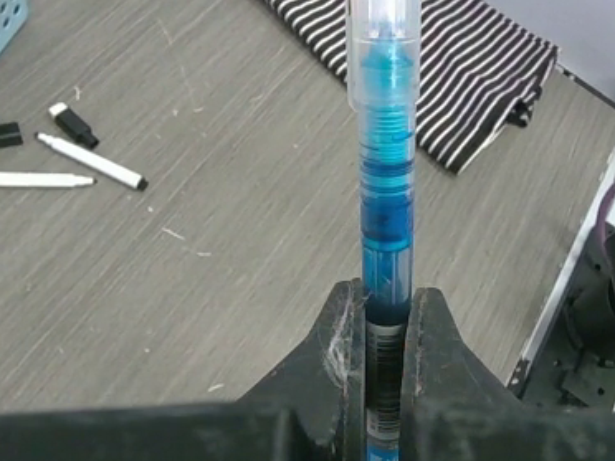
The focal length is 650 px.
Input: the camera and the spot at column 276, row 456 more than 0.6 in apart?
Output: Yes.
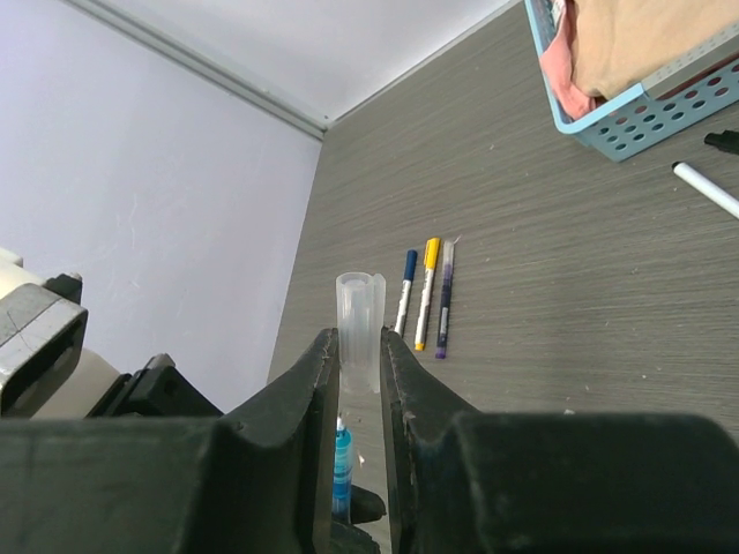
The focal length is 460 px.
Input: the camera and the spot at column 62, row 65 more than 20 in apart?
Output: Yes.
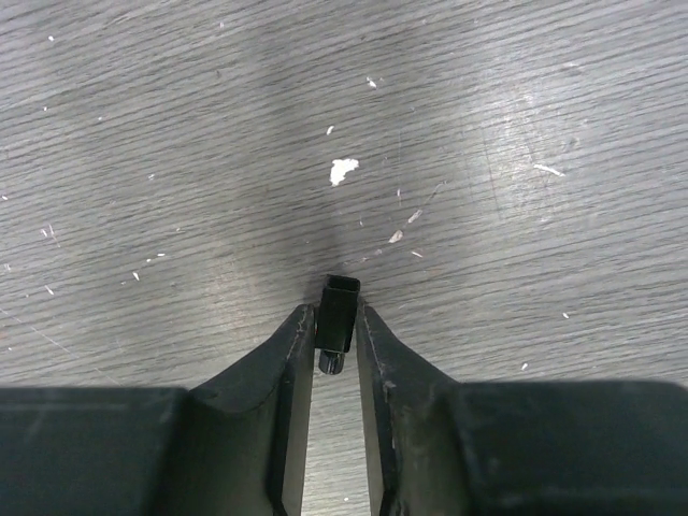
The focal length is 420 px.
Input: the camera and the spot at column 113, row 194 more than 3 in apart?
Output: Yes.
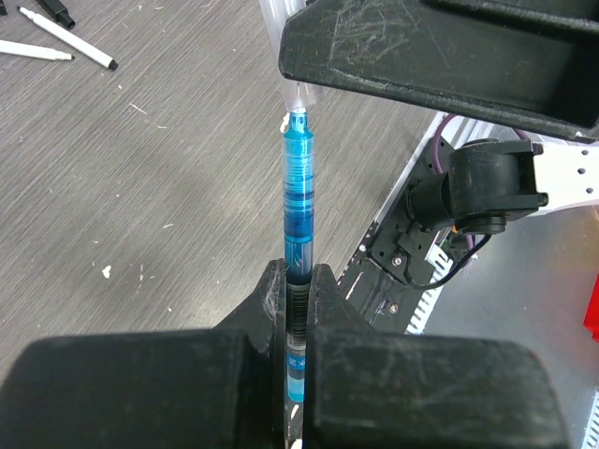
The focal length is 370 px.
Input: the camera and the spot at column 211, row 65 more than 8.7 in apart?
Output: Yes.
